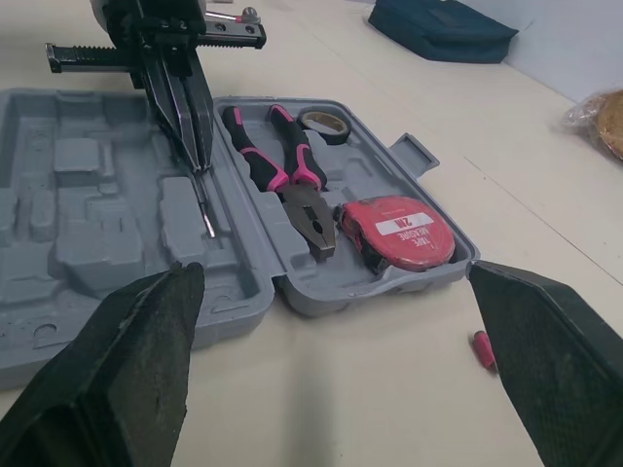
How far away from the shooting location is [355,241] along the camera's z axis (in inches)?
8.68

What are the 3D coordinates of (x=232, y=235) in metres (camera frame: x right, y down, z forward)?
(-0.041, 0.002, 0.194)

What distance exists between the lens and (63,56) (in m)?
0.210

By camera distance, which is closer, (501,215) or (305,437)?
(305,437)

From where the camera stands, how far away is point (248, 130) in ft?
0.934

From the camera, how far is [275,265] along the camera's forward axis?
184 millimetres

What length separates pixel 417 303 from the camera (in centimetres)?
21.1

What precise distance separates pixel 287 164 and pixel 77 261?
143 mm

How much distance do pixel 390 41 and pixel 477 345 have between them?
57.1cm

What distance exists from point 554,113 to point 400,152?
15.89 inches

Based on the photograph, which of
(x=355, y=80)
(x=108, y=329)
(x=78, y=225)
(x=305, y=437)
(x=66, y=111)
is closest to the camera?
(x=108, y=329)

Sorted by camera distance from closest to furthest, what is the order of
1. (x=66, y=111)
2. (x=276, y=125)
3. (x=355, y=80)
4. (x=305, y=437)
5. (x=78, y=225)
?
(x=305, y=437) → (x=78, y=225) → (x=66, y=111) → (x=276, y=125) → (x=355, y=80)

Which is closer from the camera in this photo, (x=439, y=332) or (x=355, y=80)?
(x=439, y=332)

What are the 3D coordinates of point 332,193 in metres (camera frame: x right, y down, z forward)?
(0.013, -0.025, 0.246)

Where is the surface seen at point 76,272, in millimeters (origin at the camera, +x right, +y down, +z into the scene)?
(-99, 17, 158)

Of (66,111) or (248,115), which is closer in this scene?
(66,111)

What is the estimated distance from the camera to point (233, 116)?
0.279m

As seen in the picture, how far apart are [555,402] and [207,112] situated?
0.216m

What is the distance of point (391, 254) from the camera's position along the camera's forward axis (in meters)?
0.203

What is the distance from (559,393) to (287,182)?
192 millimetres

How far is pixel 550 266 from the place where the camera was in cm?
27.1

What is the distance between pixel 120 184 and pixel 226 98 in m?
0.121

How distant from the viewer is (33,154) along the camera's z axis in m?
0.214
